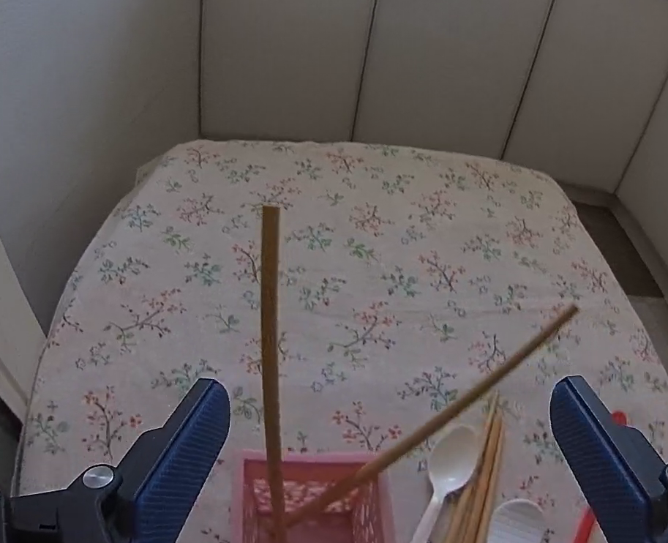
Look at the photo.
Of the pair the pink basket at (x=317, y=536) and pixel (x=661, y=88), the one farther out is pixel (x=661, y=88).
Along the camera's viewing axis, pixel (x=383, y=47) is 94.9 cm out.
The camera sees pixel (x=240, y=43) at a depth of 96.0 cm.
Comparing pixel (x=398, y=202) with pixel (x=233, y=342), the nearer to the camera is pixel (x=233, y=342).
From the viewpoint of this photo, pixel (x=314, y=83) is 102.3 cm away.
